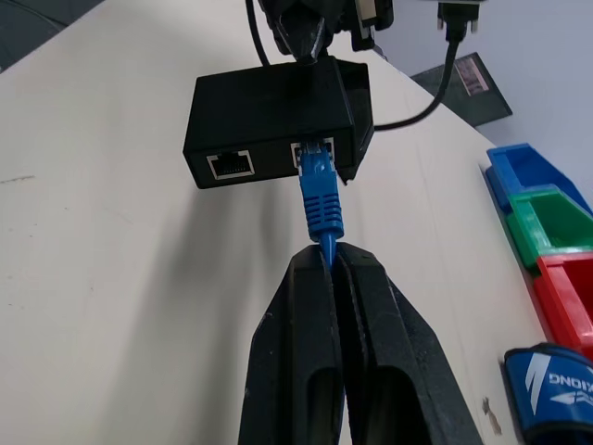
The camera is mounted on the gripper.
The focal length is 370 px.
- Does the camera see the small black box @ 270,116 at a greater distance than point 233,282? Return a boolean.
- False
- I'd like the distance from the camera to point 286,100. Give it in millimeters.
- I'd say 133 millimeters.
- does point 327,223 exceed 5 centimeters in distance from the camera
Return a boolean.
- True
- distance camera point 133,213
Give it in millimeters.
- Its depth is about 195 millimeters.
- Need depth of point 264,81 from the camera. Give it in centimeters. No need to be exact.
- Somewhere near 14 centimeters.
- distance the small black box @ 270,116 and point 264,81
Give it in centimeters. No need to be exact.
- That's roughly 2 centimeters.
